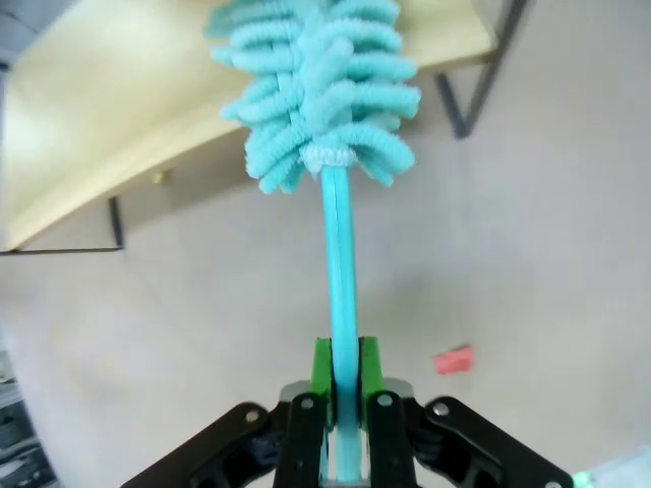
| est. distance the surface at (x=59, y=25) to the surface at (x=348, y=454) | 39 cm. |
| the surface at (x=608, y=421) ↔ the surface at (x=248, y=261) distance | 43 cm. |
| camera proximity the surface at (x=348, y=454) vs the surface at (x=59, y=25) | The surface at (x=348, y=454). |
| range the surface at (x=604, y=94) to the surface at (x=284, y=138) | 35 cm. |
